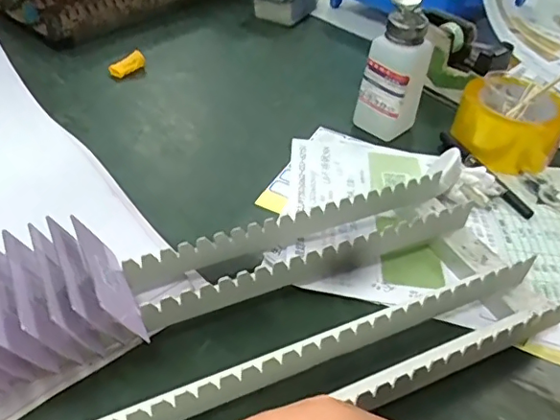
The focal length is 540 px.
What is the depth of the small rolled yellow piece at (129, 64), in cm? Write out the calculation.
Edges: (110, 76), (143, 55)
Real size ~ 4.8 cm
Size in the image = sqrt((143 - 110)**2 + (76 - 55)**2) = 39 px
Depth = focal length * real size / size in the image = 540 * 4.8 / 39 = 66.5 cm
